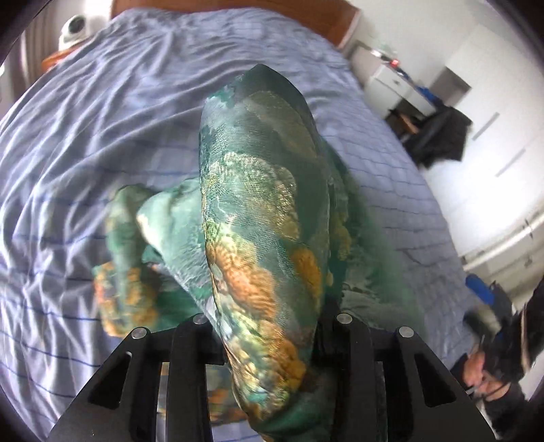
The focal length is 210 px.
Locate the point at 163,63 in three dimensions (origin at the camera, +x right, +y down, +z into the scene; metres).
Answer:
(-0.325, -0.492, 0.425)

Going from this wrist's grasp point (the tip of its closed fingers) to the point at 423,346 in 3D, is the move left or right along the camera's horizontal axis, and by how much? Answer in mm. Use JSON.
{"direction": "right", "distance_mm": 60}

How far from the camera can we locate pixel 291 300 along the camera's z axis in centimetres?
6.7

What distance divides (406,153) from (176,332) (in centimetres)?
89.0

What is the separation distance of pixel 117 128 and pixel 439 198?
103.21 inches

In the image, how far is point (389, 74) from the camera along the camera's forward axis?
1.121m

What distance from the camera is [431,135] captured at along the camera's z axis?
133.5 centimetres

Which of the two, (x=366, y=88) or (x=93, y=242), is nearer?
(x=93, y=242)

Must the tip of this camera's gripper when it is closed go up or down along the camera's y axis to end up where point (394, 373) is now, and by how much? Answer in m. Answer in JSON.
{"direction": "down", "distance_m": 0.020}

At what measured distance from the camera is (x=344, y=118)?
0.595 meters

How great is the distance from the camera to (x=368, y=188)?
1.311ft

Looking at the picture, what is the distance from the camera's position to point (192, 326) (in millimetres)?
77

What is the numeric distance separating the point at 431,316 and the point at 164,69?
3.002ft

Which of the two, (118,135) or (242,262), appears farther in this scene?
(118,135)

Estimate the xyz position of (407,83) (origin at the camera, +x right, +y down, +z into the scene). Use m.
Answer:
(1.153, -1.208, 1.172)

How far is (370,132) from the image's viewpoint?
2.050 feet

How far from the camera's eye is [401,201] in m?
0.435

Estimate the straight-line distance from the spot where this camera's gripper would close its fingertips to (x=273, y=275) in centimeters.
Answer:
6.5

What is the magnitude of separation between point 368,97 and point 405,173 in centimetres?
126.8

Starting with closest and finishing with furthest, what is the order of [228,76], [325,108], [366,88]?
[228,76], [325,108], [366,88]

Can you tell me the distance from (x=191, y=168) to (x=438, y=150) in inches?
83.72

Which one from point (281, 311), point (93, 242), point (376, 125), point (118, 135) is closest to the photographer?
point (281, 311)

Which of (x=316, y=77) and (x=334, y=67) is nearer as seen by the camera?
(x=316, y=77)

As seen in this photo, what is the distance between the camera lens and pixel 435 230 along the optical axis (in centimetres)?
49.0

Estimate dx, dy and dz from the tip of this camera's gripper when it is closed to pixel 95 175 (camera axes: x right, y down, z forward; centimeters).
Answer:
(-23.5, -10.4, 7.1)

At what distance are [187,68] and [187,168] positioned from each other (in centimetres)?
44.5

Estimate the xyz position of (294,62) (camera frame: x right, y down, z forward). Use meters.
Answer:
(0.116, -0.815, 0.798)
